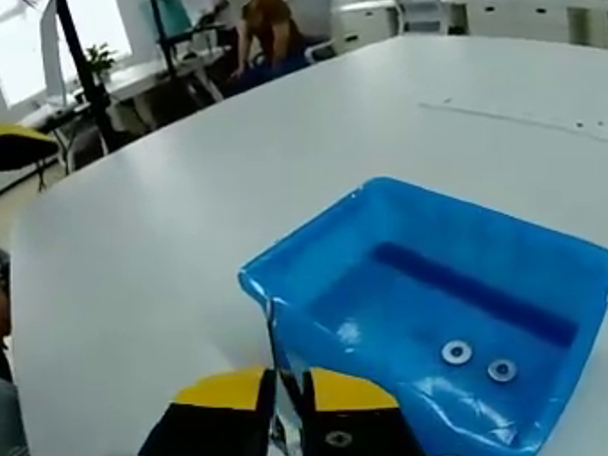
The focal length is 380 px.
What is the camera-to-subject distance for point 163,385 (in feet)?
0.677

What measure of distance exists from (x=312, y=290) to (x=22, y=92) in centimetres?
434.9

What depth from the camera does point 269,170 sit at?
0.426m

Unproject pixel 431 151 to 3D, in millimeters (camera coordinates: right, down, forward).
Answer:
(138, -80, 383)

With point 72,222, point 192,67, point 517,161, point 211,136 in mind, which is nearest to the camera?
point 517,161

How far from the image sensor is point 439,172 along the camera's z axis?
34.2cm

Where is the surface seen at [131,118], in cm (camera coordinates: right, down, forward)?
(-129.6, -80.0, 253.3)

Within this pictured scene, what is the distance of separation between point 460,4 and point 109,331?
2.898 m

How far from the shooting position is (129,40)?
11.809 feet

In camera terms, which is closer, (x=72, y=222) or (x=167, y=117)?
(x=72, y=222)

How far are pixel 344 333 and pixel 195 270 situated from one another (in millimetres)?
142

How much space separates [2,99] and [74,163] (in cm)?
230.0

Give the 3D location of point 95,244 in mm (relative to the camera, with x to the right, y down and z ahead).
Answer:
(-228, 23, 370)

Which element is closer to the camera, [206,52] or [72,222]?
[72,222]

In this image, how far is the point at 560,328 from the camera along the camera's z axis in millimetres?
170

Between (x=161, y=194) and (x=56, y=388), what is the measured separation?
0.279m

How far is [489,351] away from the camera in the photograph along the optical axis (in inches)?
7.03

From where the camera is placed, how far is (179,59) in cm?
196.6

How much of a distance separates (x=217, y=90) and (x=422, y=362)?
2.232 meters

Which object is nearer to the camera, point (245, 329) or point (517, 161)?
point (245, 329)

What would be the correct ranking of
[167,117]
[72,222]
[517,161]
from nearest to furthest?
[517,161] < [72,222] < [167,117]

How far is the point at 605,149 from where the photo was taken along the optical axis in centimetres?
30.2

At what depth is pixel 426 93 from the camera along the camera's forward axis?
538 millimetres
